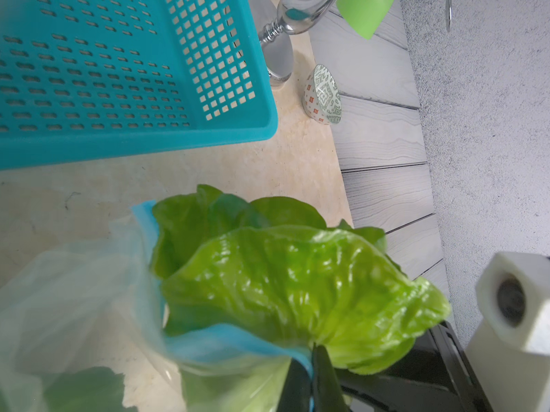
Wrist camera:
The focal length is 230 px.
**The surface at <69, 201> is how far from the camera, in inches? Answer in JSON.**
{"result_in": 8.6}

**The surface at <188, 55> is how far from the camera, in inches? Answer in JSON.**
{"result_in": 11.6}

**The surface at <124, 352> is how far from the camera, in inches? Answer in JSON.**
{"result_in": 8.7}

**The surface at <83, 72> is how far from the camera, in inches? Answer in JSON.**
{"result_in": 9.2}

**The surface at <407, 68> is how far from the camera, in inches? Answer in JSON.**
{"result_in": 20.3}

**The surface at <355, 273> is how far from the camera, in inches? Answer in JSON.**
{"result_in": 3.3}

